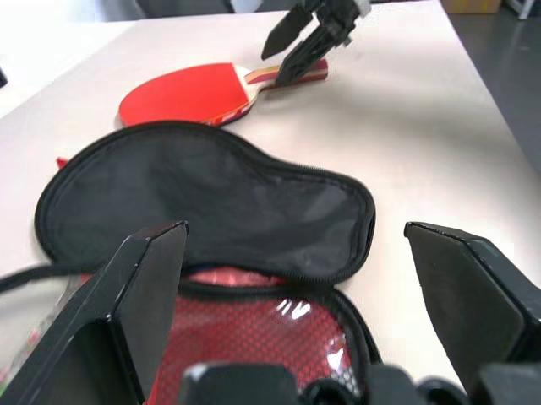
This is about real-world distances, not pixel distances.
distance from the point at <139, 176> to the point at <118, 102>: 20.8cm
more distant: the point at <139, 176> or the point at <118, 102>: the point at <118, 102>
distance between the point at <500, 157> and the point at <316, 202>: 16.1cm
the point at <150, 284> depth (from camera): 7.2cm
